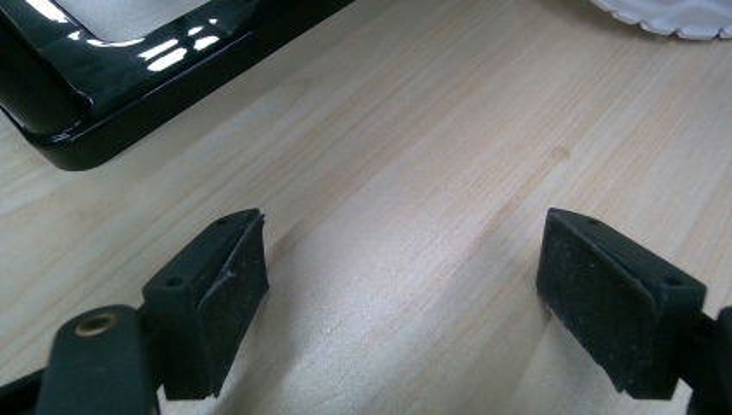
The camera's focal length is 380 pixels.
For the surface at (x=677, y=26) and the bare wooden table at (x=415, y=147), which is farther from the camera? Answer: The surface at (x=677, y=26)
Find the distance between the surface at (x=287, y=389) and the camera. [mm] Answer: About 92 millimeters
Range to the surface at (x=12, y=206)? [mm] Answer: About 115 millimeters
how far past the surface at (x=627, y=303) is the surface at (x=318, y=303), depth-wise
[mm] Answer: About 38 millimeters
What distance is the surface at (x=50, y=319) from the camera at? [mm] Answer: About 99 millimeters
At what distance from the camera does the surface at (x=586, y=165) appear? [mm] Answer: About 124 millimeters
